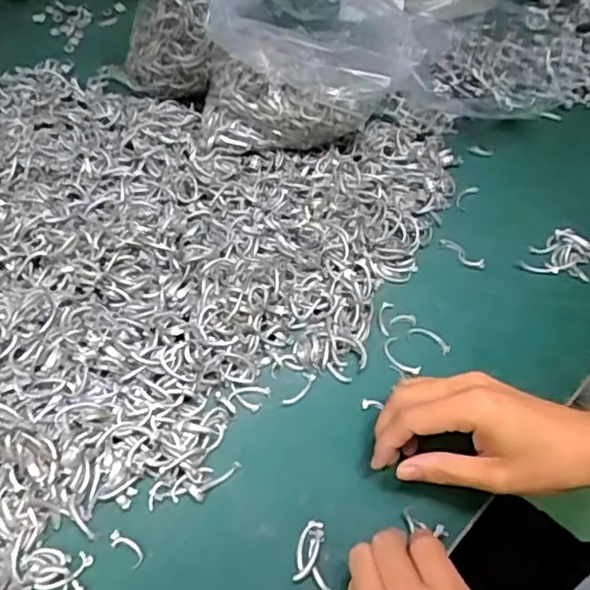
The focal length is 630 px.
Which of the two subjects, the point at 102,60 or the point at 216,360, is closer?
the point at 216,360

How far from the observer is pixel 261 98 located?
20.54 inches

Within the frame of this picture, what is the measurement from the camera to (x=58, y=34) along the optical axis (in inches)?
26.21

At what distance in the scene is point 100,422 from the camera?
15.07 inches

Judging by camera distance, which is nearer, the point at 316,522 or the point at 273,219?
the point at 316,522

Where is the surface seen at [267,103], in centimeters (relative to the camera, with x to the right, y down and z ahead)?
(-2.3, -16.0, 52.1)

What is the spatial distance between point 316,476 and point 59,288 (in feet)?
0.708

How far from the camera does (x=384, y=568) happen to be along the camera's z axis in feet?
1.040

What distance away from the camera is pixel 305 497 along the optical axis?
0.379m

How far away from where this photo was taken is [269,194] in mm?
524

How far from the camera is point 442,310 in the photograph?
0.480 m

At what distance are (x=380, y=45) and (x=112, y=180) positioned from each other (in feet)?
0.833

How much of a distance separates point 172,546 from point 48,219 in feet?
0.833

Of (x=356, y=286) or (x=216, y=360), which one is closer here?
(x=216, y=360)

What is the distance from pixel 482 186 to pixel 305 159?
0.534ft

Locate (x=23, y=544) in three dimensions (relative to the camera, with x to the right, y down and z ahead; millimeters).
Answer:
(-150, 138, 345)

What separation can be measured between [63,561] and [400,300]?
286mm

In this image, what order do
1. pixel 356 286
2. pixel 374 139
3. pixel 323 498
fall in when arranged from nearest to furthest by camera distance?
pixel 323 498 → pixel 356 286 → pixel 374 139

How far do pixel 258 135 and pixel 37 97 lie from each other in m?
0.227

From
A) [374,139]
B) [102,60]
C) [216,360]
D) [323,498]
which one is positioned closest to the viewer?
[323,498]

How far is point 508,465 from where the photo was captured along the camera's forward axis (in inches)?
13.56

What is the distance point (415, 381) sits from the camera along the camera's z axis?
0.383 metres

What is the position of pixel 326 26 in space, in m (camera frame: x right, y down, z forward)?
(0.027, -0.232, 0.537)
